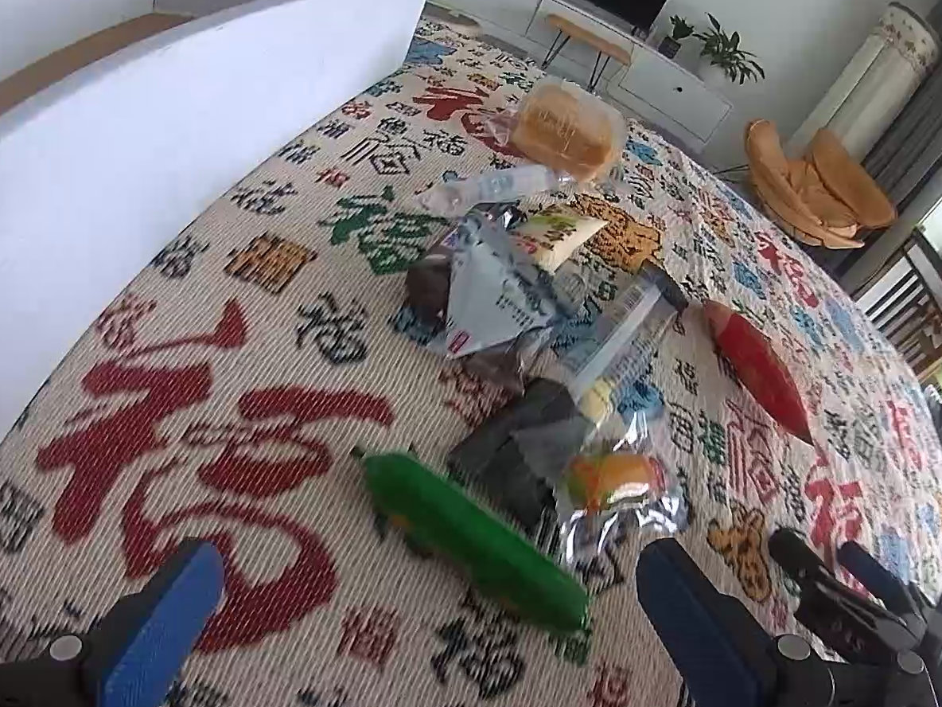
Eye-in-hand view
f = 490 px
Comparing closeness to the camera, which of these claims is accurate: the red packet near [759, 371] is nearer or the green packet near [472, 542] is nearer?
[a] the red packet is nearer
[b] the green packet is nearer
b

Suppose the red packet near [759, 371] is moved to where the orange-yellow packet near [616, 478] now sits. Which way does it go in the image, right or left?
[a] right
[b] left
b

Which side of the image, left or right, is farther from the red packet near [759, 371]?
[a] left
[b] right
a

